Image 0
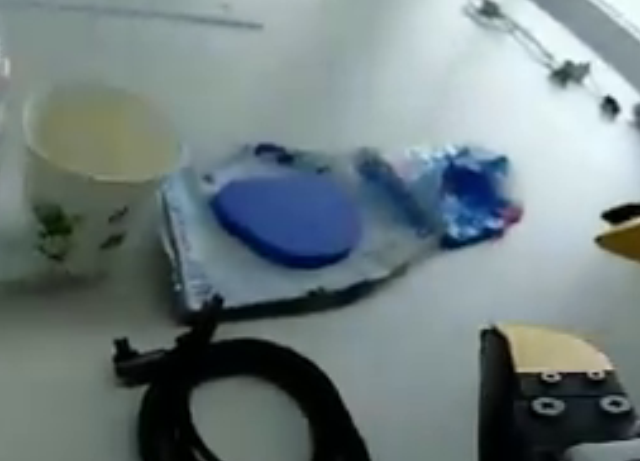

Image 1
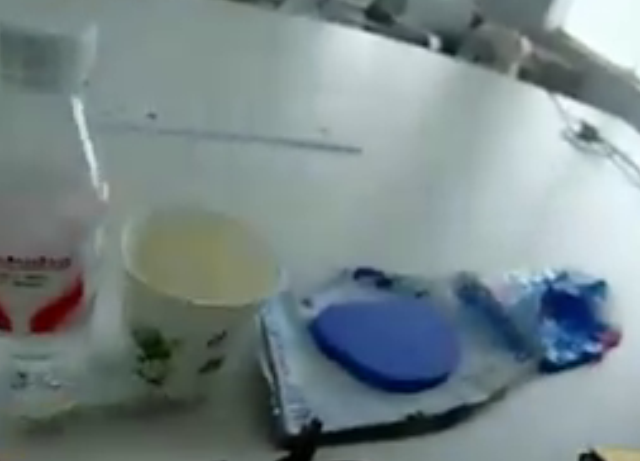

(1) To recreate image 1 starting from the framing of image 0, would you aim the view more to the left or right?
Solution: left
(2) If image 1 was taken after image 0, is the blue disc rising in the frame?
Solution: no
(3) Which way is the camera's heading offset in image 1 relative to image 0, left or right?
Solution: left
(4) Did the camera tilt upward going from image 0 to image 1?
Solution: yes
